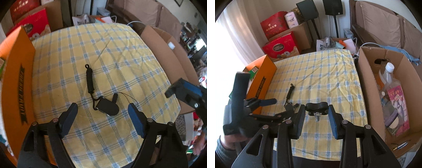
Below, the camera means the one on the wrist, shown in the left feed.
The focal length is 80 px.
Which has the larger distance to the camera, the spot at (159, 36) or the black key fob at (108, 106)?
The spot at (159, 36).

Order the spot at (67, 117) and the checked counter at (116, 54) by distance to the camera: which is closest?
The spot at (67, 117).

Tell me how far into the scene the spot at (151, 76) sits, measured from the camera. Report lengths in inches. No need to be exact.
About 7 in.

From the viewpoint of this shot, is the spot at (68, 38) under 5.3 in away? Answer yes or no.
No.

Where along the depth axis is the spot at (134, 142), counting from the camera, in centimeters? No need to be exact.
About 11 cm.

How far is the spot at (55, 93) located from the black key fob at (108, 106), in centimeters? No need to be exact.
About 10 cm.

